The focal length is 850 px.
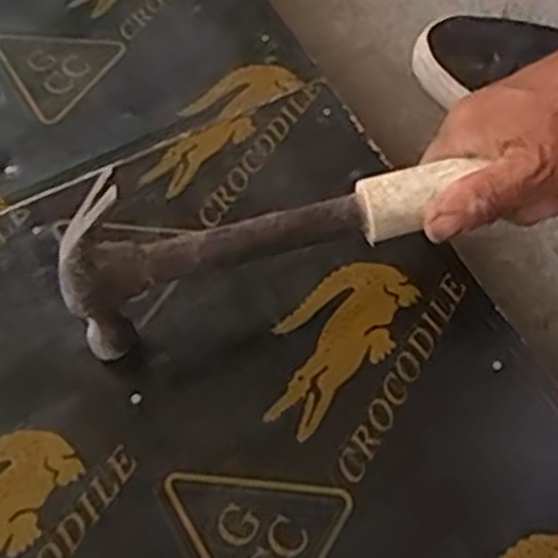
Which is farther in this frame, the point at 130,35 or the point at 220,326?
the point at 130,35

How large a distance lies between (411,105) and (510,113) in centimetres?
22.2

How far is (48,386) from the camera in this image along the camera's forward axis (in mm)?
462

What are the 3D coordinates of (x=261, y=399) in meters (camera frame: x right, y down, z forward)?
(-0.008, 0.062, 0.453)

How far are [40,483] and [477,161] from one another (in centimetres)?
26.9

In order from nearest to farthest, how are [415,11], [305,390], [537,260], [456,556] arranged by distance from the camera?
[456,556]
[305,390]
[537,260]
[415,11]

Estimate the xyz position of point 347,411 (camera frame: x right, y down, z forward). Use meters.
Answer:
(0.037, 0.068, 0.447)

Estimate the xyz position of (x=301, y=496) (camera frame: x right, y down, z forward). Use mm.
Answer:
(12, 105, 425)

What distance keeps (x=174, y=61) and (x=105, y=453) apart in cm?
26.8

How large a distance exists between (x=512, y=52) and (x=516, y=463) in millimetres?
305

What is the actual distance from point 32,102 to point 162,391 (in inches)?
8.91

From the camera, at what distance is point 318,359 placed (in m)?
0.462

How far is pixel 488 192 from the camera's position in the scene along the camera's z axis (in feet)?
1.320

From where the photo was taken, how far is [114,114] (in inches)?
21.73

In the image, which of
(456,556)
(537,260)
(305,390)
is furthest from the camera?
(537,260)

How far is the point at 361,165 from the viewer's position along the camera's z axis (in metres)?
0.525

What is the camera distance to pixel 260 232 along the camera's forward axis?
43.0 centimetres

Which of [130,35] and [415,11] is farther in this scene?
[415,11]

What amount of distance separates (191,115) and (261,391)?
195 mm

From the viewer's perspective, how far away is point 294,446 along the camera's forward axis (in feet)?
1.443

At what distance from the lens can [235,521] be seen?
42.4cm

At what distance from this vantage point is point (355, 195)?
1.418ft
